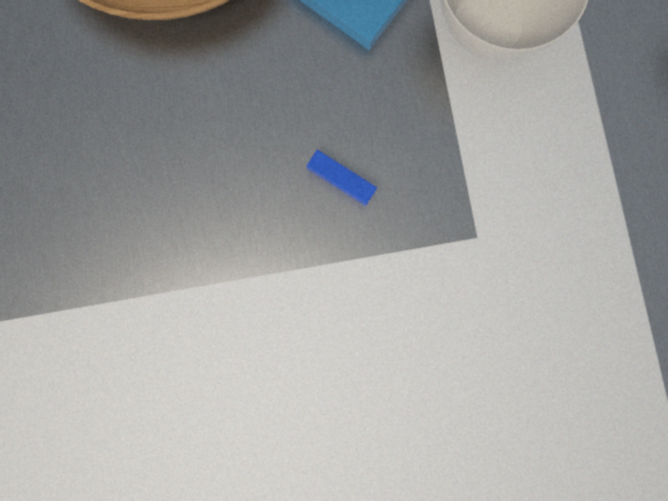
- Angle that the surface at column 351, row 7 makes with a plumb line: 90 degrees
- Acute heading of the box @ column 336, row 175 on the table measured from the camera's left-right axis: 33 degrees
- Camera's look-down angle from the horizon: 85 degrees
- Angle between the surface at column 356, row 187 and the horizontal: 1 degree
